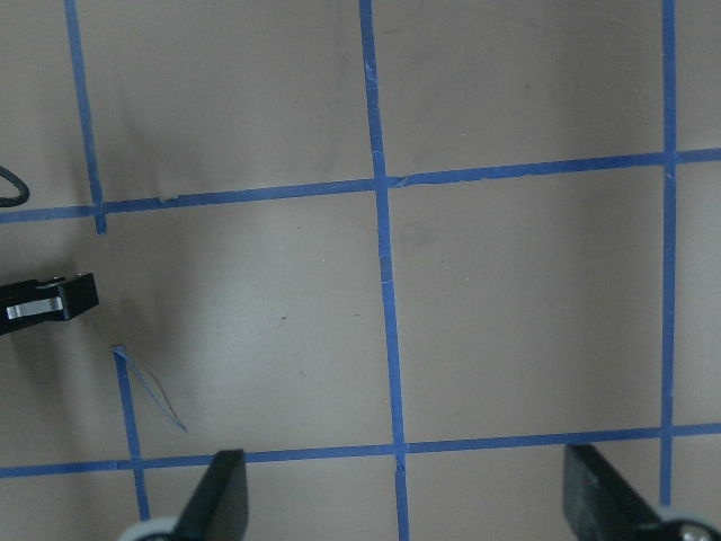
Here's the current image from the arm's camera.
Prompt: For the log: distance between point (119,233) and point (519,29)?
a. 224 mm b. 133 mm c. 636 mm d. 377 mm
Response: d.

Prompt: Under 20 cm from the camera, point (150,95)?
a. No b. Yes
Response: a.

